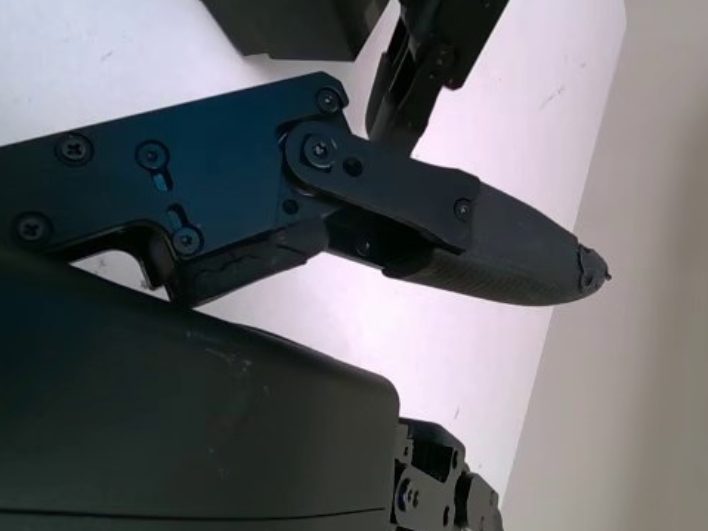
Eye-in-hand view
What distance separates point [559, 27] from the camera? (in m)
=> Roughly 0.616m.
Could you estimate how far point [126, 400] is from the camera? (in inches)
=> It's 2.4in away.
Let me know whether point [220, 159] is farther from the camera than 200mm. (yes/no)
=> no
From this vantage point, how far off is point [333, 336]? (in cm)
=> It's 33.4cm away.
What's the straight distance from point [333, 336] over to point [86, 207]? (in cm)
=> 26.7cm
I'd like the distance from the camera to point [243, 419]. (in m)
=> That's 0.073m.
